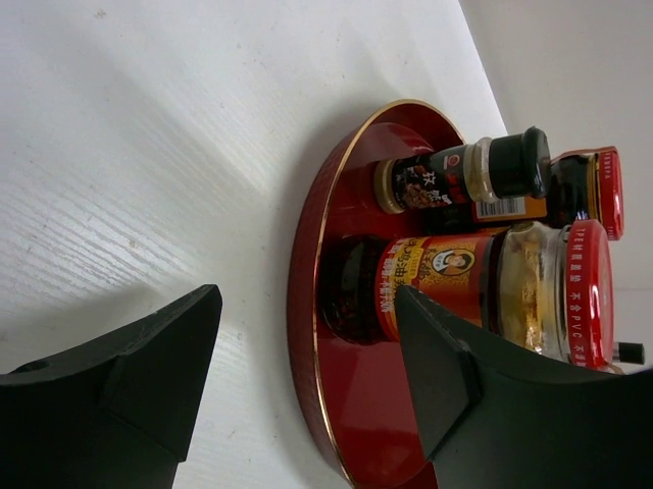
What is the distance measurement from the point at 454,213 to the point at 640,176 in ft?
1.481

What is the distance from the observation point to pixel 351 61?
273 mm

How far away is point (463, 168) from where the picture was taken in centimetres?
24.0

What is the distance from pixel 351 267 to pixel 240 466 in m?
0.112

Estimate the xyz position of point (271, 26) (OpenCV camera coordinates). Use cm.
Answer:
(-2.6, -12.2, 21.5)

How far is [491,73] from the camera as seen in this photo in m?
0.524

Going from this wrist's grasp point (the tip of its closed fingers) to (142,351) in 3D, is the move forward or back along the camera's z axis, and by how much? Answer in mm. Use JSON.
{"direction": "back", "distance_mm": 65}

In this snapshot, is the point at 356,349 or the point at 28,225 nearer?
the point at 28,225

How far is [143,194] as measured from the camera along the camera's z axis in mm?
157

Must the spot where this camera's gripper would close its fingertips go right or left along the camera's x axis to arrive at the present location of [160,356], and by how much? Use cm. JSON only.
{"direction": "left", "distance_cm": 3.3}

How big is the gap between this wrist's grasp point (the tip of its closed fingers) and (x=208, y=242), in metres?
0.058

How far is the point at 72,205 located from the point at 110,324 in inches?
1.76

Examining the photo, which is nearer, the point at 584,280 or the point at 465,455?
the point at 465,455

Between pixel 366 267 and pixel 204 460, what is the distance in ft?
0.390

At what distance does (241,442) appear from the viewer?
0.621 feet

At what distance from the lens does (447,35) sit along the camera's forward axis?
16.14 inches

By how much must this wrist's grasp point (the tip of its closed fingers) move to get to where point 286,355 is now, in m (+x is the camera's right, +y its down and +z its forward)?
(-0.013, 0.040, 0.065)

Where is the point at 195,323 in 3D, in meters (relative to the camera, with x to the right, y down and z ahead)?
(-0.037, 0.022, 0.120)

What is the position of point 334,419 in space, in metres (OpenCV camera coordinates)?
(0.009, 0.101, 0.237)

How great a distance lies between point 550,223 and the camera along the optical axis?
10.99 inches

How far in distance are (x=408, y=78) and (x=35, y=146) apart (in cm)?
29.0

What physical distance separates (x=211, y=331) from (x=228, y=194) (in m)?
0.075

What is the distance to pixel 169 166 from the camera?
0.167 metres

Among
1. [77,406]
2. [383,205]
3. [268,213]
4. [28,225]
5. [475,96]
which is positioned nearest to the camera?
[77,406]

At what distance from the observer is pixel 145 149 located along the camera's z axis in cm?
15.9

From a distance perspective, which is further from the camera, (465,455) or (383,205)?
(383,205)

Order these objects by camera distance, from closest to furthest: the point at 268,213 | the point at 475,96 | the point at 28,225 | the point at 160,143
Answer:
1. the point at 28,225
2. the point at 160,143
3. the point at 268,213
4. the point at 475,96
